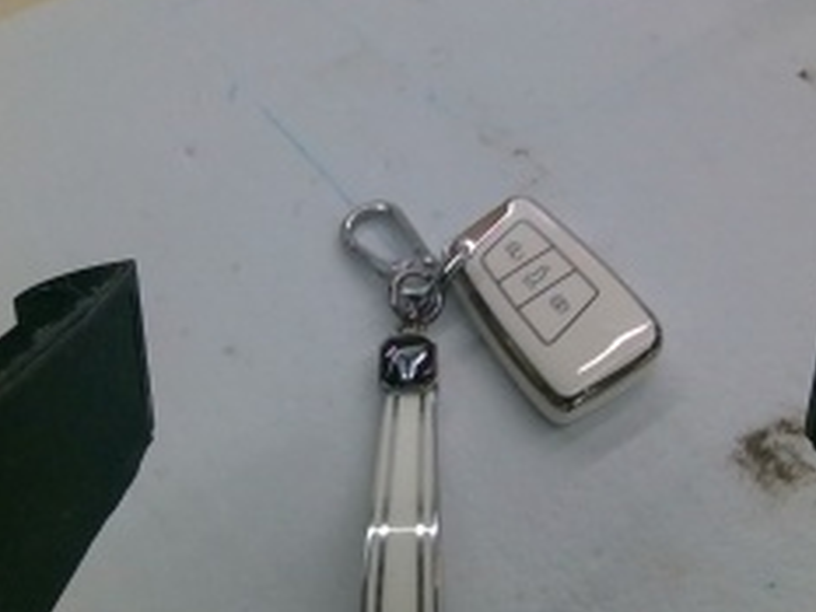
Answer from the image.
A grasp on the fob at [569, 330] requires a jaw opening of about 0.041 metres.
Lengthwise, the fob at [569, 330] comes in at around 0.065 metres.
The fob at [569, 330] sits 0.206 metres from the camera.
